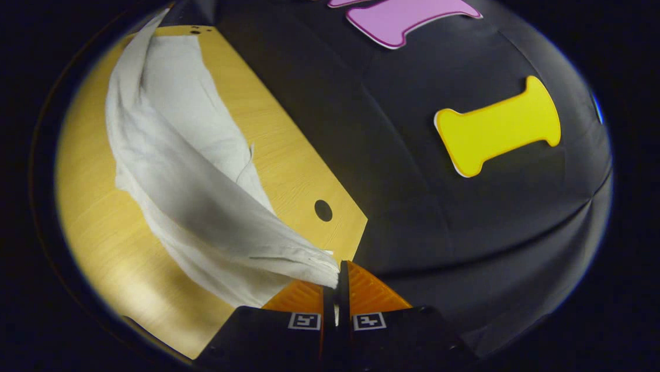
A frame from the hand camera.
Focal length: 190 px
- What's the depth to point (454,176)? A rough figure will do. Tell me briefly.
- Roughly 33 cm from the viewpoint.
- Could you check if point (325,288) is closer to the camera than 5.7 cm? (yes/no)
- no
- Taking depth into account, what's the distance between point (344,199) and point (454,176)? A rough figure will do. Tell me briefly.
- Around 31 cm.
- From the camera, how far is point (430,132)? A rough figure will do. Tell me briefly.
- Roughly 31 cm from the viewpoint.
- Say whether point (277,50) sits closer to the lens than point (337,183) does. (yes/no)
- yes
